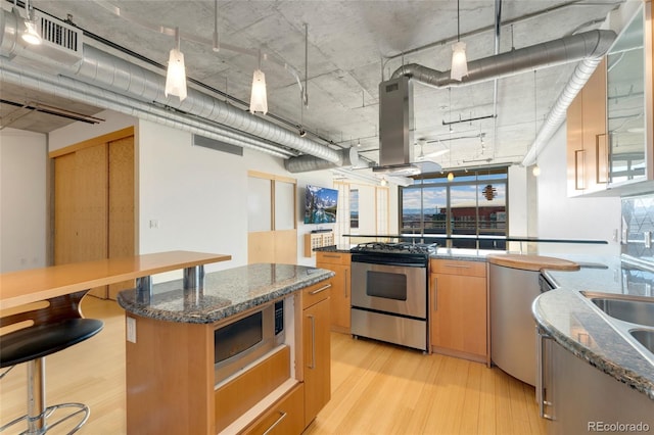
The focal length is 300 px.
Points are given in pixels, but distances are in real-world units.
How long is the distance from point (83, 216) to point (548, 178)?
823 cm

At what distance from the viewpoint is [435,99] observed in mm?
4059

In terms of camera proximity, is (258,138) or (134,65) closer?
(134,65)

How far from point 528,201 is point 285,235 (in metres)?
7.18

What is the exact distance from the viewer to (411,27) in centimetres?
250

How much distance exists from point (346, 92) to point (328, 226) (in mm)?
4818

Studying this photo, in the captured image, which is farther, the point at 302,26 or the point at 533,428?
the point at 302,26

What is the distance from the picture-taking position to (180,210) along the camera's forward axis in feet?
14.4

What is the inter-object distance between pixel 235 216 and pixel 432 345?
12.5ft

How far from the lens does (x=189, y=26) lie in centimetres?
243

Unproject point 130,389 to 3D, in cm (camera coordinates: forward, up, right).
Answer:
(138, -80, -91)

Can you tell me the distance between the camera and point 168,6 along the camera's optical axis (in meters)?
2.21

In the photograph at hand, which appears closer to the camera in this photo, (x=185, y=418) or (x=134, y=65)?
(x=185, y=418)

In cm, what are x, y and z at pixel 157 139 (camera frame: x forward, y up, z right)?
(411, 109, -235)

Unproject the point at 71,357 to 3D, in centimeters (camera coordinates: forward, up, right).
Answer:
(281, -133, -243)

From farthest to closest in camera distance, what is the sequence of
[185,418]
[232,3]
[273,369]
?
[232,3] → [273,369] → [185,418]

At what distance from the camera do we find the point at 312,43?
106 inches

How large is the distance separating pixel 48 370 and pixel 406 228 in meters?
9.98

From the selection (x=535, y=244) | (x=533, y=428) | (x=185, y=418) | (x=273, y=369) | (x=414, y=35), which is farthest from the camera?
(x=535, y=244)

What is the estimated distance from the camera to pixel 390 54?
2.92m

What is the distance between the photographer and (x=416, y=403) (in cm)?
210

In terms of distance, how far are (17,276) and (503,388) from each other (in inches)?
119

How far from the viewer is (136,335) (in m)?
1.33
